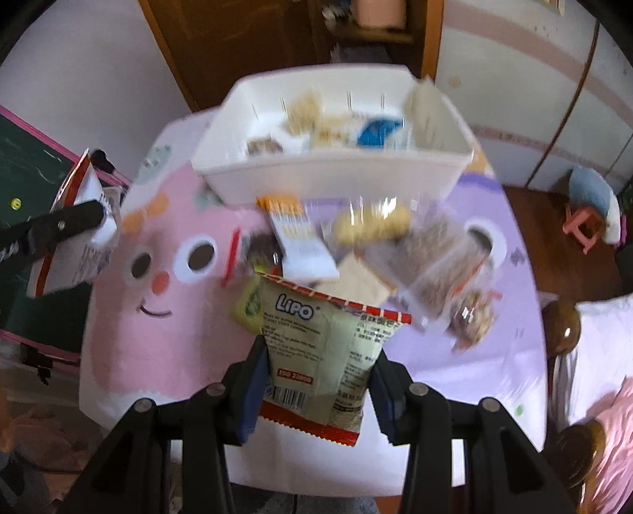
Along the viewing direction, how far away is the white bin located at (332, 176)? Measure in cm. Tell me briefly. Depth: 25.9 cm.
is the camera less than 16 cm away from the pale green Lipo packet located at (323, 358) Yes.
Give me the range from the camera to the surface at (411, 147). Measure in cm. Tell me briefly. 33.8 cm from the camera.
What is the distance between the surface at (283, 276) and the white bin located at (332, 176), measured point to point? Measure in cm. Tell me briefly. Best guess: 12.3 cm.
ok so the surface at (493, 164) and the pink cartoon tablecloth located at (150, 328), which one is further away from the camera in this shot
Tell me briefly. My answer is the surface at (493, 164).
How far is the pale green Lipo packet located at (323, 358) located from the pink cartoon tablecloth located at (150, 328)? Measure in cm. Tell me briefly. That's roughly 27.4 cm.
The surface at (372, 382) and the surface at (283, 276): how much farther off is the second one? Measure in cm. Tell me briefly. Close to 11.6 cm.
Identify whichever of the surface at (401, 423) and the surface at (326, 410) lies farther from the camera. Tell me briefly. The surface at (326, 410) is the farther one.
